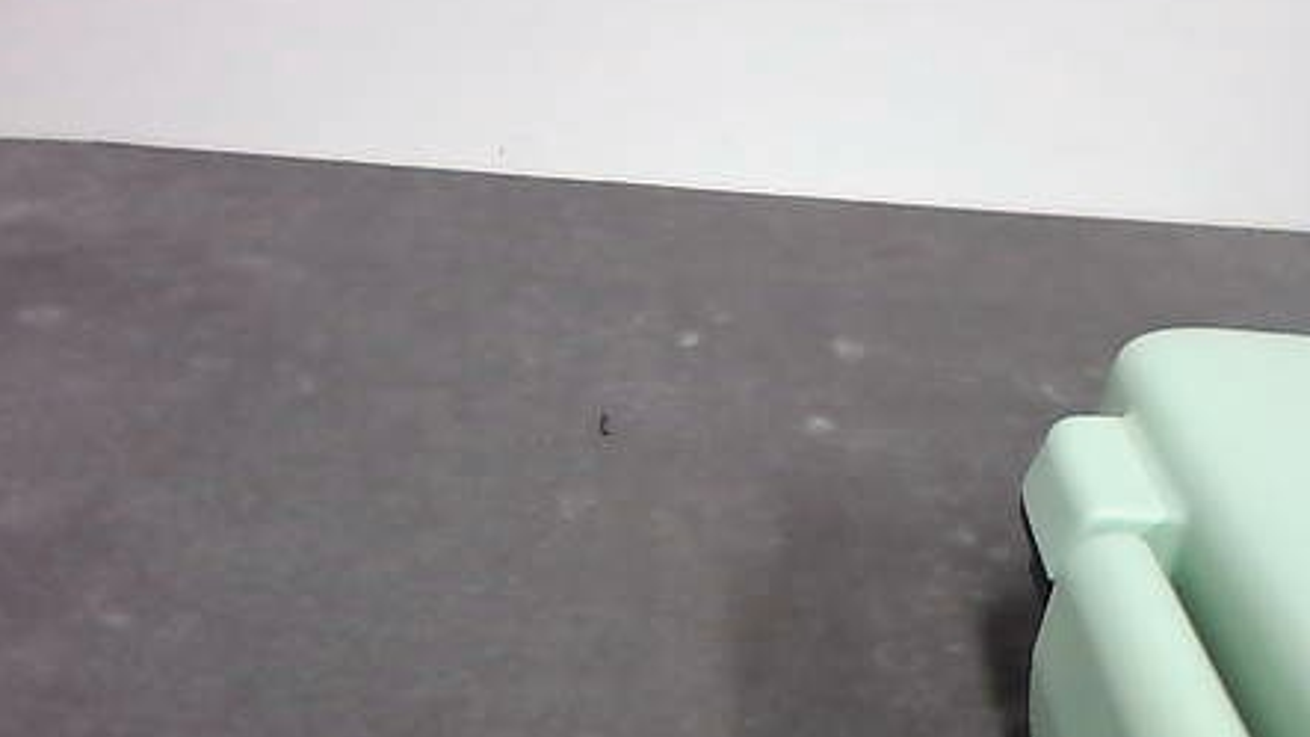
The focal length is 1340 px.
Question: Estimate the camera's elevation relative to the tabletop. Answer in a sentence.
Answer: The camera is 0.214 m above the tabletop.

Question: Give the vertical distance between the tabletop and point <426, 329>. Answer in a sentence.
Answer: Point <426, 329> is 0.000 m above the tabletop.

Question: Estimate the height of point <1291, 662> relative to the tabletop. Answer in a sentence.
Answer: Measured up from the tabletop, point <1291, 662> is at 0.083 m.

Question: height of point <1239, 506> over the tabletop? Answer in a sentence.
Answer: Point <1239, 506> is 0.087 m above the tabletop.

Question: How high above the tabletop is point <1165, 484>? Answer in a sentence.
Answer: Measured up from the tabletop, point <1165, 484> is at 0.080 m.

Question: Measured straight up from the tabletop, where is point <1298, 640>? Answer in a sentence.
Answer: Relative to the tabletop, the height of point <1298, 640> is 0.085 m.

